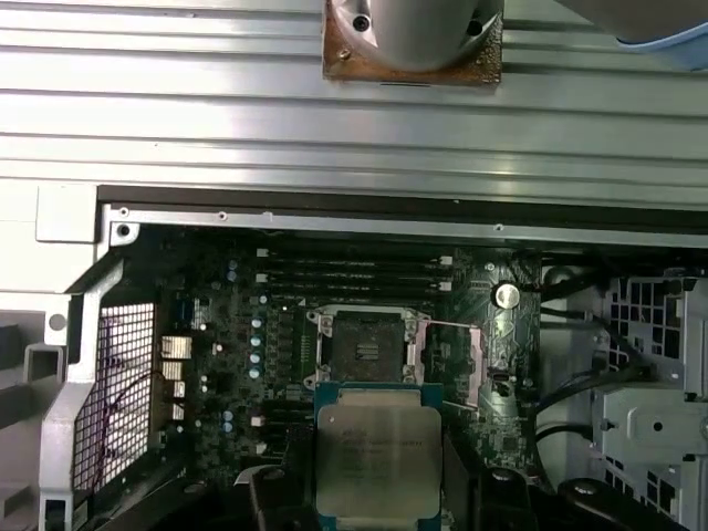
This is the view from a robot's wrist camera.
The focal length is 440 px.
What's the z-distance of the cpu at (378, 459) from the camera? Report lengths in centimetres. Maybe 14.9 centimetres.
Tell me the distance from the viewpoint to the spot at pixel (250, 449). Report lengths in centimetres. It's roughly 36.2 centimetres from the lens.
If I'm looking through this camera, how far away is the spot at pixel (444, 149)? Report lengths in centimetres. 39.2 centimetres from the camera.
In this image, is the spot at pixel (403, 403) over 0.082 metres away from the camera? Yes.
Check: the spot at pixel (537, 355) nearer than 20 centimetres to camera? No.
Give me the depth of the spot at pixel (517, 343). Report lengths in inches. It's 14.3 inches away.
